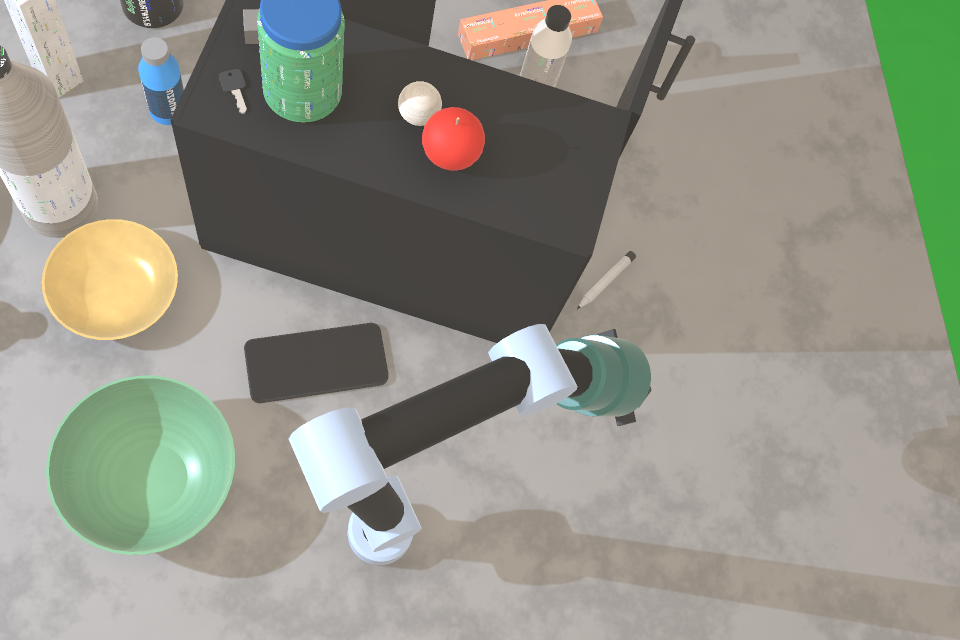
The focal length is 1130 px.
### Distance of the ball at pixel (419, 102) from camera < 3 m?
Yep

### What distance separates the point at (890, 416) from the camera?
~1.40 m

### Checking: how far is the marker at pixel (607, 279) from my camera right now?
~1.40 m

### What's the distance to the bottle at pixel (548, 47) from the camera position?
~1.40 m

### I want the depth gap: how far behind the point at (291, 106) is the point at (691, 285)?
~0.35 m

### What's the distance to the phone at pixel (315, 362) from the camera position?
~1.32 m

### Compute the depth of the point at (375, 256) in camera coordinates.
~1.23 m

